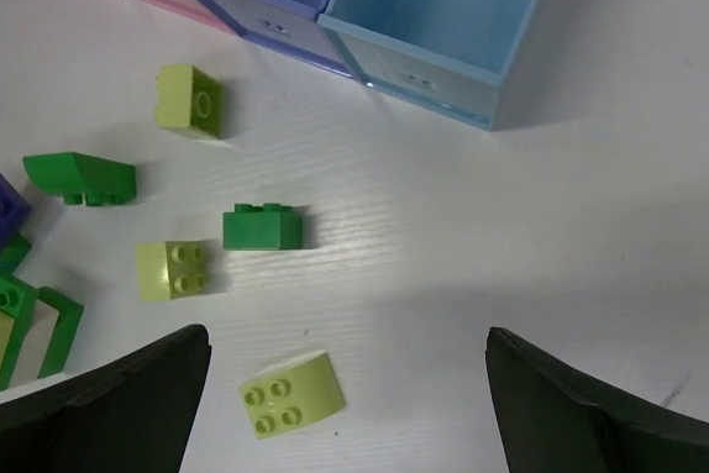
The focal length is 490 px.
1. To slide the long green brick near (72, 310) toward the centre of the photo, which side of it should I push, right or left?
left
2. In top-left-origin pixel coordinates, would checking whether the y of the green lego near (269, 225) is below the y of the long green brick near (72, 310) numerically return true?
yes
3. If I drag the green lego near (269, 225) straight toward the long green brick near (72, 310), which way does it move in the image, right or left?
left
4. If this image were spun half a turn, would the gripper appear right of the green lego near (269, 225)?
no
